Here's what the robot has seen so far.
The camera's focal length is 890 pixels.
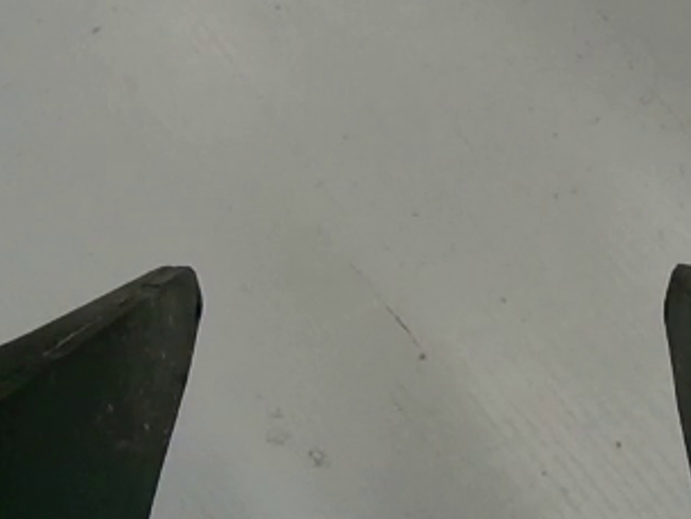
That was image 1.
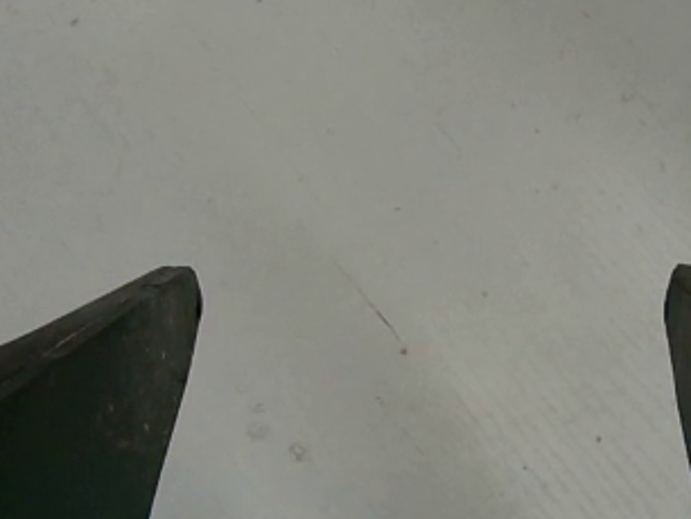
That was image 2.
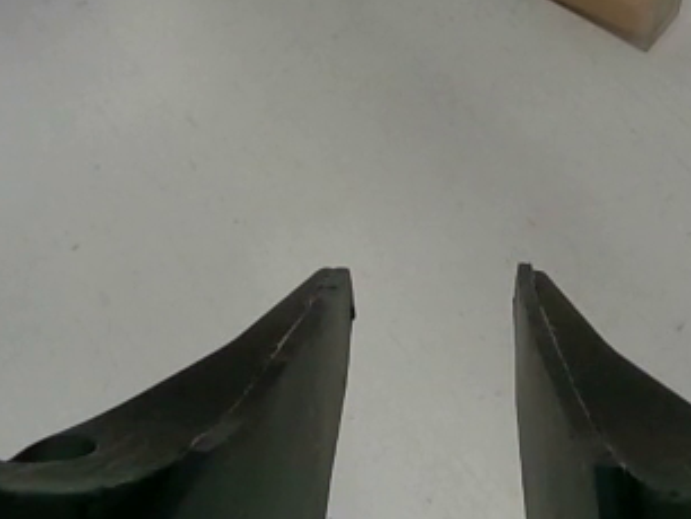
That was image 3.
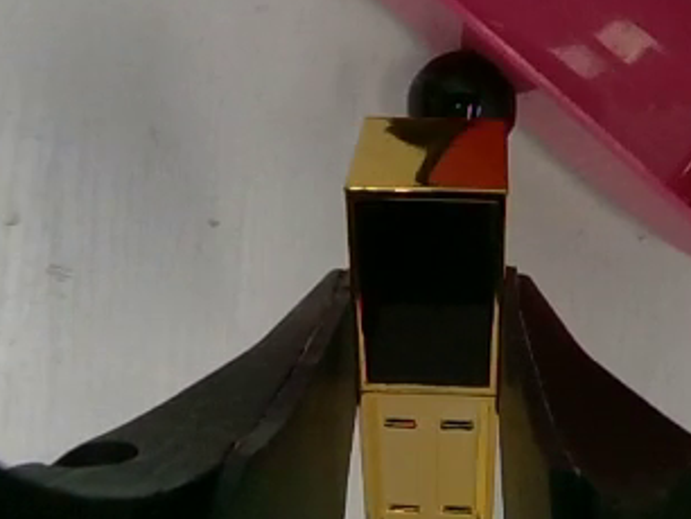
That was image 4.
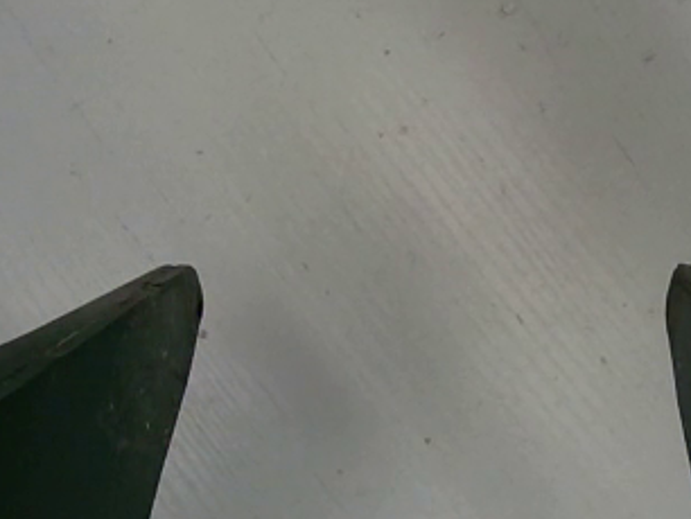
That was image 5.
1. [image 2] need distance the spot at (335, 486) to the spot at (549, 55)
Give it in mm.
181
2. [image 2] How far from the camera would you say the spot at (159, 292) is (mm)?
140
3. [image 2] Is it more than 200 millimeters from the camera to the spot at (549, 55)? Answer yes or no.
Yes
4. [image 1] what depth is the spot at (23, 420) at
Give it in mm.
100
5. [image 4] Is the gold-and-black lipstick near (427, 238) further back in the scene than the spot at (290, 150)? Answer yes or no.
No
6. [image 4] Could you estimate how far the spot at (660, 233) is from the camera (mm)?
275
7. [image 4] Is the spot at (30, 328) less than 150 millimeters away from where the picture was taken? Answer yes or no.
No
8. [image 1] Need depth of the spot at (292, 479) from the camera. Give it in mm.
301
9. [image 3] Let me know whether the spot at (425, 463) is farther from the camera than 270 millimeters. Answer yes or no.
Yes
